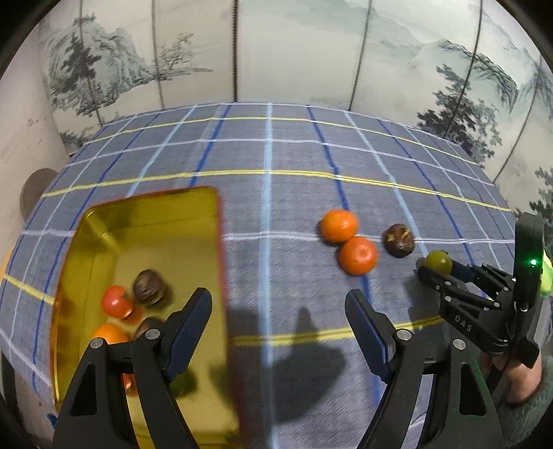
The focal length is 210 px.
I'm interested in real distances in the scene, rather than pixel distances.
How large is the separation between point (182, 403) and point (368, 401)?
155mm

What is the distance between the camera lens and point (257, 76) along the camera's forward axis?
2.216ft

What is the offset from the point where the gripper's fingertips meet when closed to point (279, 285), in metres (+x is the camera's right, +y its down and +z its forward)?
(0.003, 0.014, 0.063)

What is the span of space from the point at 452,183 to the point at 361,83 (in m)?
0.61

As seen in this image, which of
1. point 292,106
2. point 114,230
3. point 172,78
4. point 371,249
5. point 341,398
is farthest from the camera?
point 172,78

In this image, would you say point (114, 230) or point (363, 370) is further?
point (114, 230)

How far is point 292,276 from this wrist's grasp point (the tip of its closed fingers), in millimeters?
72

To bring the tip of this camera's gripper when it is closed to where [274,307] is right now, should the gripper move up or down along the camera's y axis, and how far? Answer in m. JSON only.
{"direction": "down", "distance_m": 0.031}

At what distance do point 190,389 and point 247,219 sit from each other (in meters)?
0.18

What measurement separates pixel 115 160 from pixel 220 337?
395 millimetres

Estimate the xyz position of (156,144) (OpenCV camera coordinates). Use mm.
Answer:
(-237, -175, 346)

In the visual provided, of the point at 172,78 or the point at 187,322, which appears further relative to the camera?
the point at 172,78

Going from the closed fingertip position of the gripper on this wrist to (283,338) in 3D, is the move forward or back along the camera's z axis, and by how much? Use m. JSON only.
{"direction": "forward", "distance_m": 0.032}

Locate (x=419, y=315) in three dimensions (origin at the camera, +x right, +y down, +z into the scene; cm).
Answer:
(15.2, 8.7, 17.6)

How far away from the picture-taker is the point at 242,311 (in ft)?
0.58

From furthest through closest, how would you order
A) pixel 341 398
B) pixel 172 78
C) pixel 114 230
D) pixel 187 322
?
pixel 172 78
pixel 114 230
pixel 341 398
pixel 187 322

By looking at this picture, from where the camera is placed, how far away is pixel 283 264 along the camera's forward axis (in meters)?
0.21

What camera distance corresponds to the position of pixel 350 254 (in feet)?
0.63

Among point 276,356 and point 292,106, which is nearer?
point 276,356

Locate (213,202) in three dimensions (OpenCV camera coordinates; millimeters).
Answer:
(-66, -32, 215)

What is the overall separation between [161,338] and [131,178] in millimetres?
317

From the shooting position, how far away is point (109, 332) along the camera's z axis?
0.403 feet

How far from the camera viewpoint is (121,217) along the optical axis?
7.94 inches

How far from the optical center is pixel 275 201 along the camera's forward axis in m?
0.26

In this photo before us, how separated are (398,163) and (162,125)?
52.9 centimetres

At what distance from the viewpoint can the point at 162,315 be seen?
0.17m

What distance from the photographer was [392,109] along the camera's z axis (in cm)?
71.5
